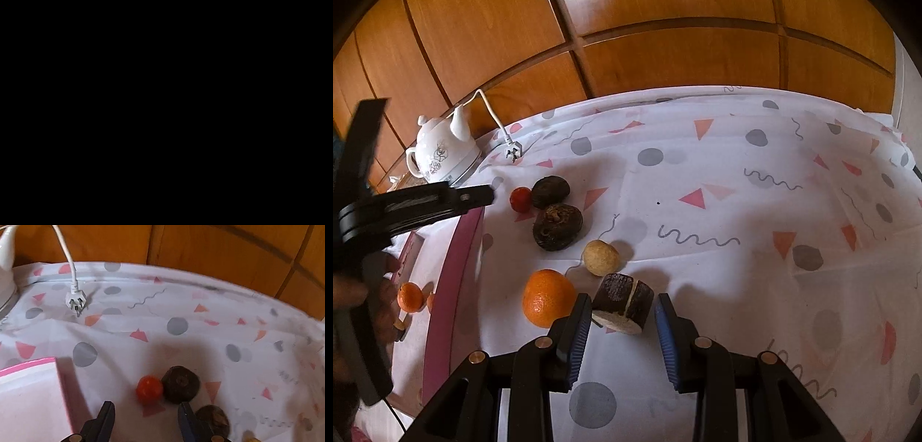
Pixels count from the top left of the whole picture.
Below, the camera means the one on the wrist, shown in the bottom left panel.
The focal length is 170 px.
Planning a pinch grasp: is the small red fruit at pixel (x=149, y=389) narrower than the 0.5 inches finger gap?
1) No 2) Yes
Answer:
1
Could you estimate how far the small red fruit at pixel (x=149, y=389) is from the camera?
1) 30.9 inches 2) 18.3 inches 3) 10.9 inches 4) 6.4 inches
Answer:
4
